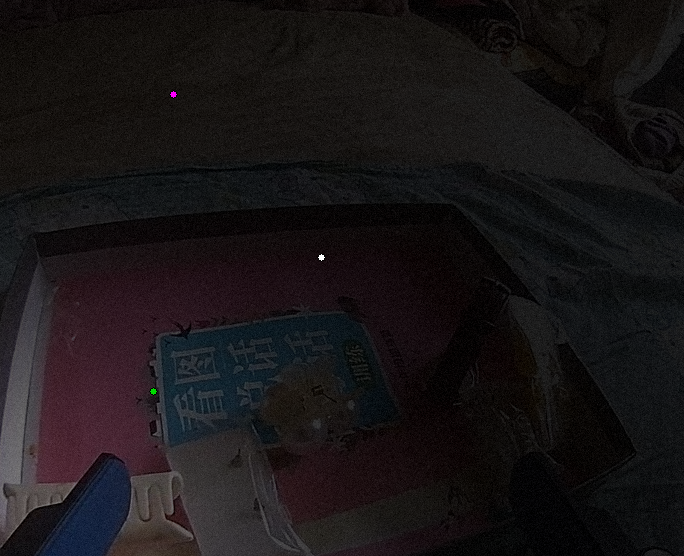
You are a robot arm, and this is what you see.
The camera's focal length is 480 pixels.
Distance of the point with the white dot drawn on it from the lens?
The z-distance from the camera to the point with the white dot drawn on it is 0.338 meters.
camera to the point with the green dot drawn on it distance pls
The camera sees the point with the green dot drawn on it at a depth of 0.228 meters.
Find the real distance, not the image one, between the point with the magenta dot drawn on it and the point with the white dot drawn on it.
A straight line from the point with the magenta dot drawn on it to the point with the white dot drawn on it would be 0.381 meters long.
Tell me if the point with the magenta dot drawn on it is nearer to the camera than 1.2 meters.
yes
